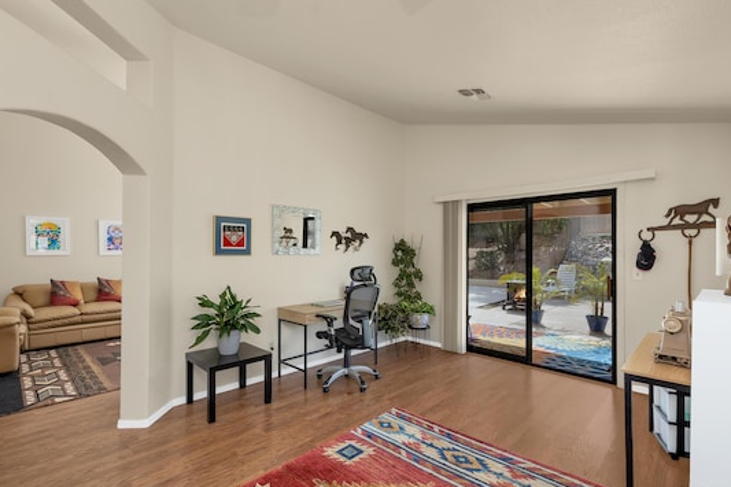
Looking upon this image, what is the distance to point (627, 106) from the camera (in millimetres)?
3303

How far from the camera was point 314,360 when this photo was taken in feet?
14.8

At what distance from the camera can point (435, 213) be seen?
17.8 ft

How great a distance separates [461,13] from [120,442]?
3.71 meters

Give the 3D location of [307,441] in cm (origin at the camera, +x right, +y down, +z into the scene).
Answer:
(-42, 144, 272)

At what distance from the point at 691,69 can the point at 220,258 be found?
13.0 ft

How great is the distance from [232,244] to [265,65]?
1901mm

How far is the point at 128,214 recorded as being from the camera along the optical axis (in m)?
3.03

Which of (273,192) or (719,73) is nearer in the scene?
(719,73)

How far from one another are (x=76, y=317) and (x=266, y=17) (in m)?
5.17

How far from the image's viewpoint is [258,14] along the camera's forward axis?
299 cm

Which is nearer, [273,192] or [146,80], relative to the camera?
[146,80]

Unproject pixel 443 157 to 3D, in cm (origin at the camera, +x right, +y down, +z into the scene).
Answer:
(110, -120, 534)

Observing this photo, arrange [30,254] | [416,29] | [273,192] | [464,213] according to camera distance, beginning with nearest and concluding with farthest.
[416,29]
[273,192]
[464,213]
[30,254]

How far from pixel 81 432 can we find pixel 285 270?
218 centimetres

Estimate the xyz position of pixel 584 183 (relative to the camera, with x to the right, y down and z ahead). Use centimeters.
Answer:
(232, -63, 397)

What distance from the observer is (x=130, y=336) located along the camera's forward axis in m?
3.01

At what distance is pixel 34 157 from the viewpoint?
6.18m

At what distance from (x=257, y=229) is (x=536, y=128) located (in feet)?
11.1

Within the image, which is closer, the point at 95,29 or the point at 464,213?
the point at 95,29

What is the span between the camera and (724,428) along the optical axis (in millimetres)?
1113

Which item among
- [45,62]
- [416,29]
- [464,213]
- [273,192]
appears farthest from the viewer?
[464,213]

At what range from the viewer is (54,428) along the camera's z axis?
2939 mm
